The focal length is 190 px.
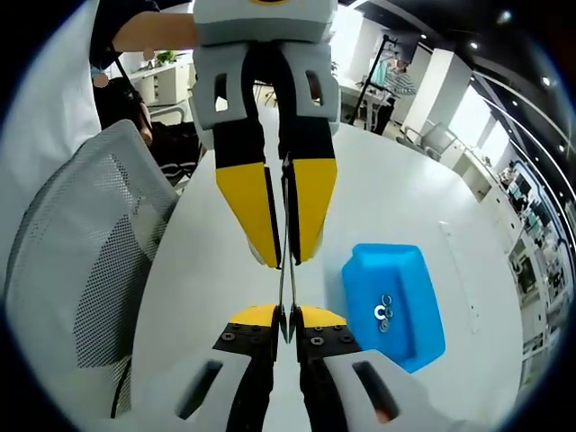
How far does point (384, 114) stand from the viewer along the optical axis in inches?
72.39

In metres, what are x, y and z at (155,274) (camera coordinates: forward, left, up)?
(0.186, 0.165, -0.067)

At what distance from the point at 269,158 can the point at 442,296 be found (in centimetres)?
43.8

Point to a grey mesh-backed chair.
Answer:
[91, 253]

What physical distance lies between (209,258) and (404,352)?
29.3cm

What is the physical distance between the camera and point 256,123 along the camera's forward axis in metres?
0.075

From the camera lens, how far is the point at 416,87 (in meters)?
2.757

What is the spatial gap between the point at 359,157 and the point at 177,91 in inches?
128.78

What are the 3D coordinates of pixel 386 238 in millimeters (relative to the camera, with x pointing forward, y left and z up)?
(303, -171, -33)

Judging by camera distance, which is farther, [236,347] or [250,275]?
[250,275]

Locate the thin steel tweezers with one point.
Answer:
(286,288)

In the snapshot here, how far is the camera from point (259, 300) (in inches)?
7.94

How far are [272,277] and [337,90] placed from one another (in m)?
0.203

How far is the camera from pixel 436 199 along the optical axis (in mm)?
450

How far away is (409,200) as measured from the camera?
40.0 centimetres

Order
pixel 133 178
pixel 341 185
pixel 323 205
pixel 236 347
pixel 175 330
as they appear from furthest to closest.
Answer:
pixel 341 185
pixel 133 178
pixel 175 330
pixel 323 205
pixel 236 347

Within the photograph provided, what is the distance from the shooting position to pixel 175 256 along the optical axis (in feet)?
0.687

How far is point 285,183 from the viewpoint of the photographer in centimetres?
8.6

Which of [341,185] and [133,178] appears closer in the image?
[133,178]
